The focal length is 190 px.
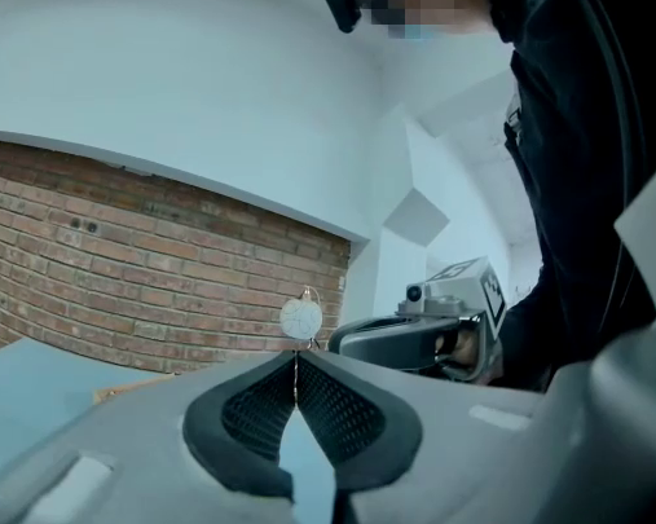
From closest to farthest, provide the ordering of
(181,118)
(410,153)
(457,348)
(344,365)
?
(344,365) < (457,348) < (181,118) < (410,153)

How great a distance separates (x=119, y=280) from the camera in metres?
0.421

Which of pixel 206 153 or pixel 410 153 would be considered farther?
pixel 410 153

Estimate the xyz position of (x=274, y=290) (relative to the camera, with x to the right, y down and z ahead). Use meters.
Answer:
(-0.212, 0.116, 0.759)

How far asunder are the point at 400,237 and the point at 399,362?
886 mm

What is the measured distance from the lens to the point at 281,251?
2.565 feet

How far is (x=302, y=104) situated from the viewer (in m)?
0.724

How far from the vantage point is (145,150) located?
0.377 metres

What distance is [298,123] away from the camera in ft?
2.311

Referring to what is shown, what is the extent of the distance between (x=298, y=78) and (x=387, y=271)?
1009 millimetres

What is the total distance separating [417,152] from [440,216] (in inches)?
13.17

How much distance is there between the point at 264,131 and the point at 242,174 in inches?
8.31

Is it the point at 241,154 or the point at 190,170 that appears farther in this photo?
the point at 241,154

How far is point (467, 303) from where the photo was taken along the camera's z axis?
0.158m

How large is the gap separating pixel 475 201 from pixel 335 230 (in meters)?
2.383

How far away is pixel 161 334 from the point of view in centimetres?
49.2

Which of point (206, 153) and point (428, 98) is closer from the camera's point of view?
point (206, 153)

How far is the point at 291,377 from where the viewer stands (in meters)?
0.098

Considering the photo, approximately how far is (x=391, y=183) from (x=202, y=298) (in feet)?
2.997

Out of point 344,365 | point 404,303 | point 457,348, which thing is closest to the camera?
point 344,365

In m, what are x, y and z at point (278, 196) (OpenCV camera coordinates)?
(-0.166, -0.230, 0.637)

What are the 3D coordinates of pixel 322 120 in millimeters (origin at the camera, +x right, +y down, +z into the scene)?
(-6, -648, 784)

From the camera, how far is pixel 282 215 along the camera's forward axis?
0.788m
